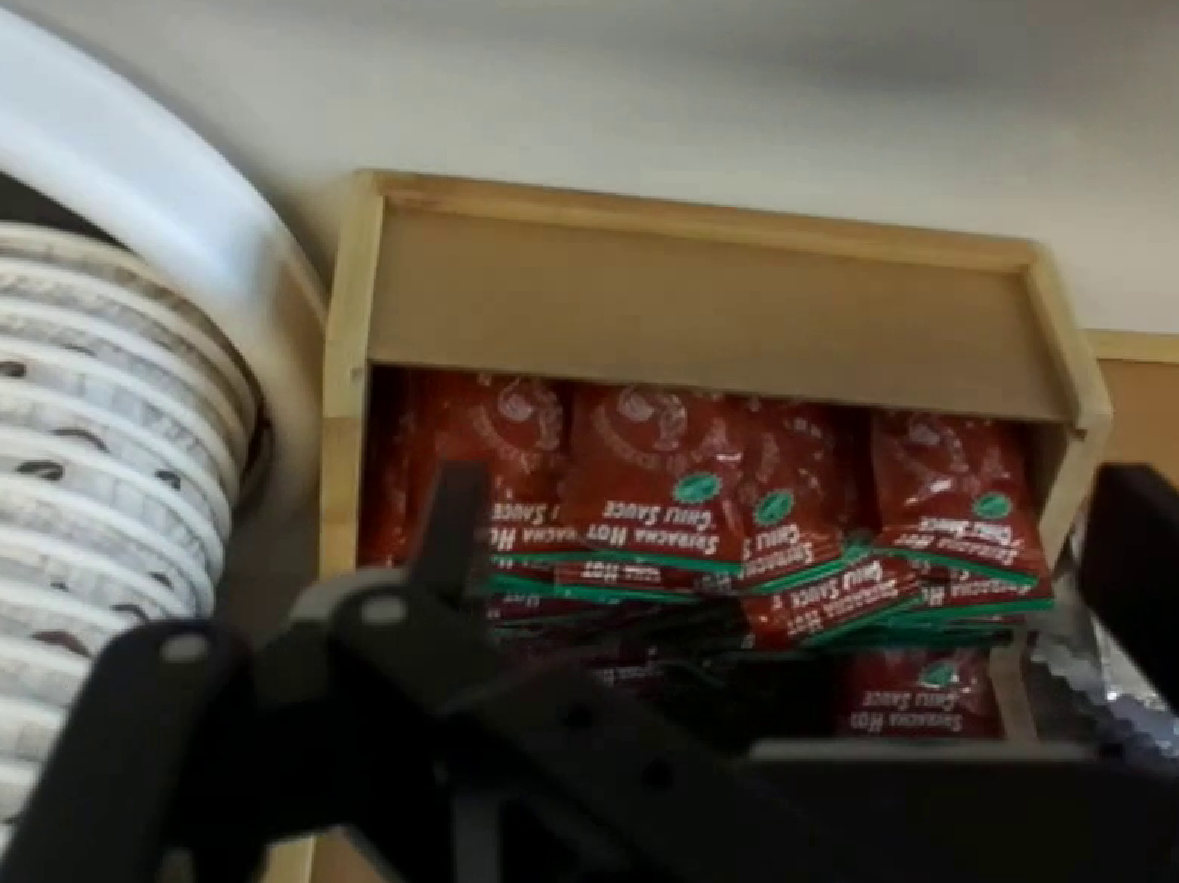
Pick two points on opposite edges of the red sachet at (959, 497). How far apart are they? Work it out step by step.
Actual size ≈ 3.3 cm
Opposite edges: (955, 564), (964, 418)
Size in pixels = √((964 - 955)² + (564 - 418)²) = 146 px
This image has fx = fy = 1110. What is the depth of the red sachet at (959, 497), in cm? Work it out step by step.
Distance from the camera = focal length · actual size / size in pixels = 1110 · 3.3 / 146 = 25.1 cm
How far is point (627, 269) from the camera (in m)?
0.242
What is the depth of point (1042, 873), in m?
0.083
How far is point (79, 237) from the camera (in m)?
0.222
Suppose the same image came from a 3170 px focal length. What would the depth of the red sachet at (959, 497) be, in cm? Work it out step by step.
Distance from the camera = focal length · actual size / size in pixels = 3170 · 3.3 / 146 = 71.7 cm
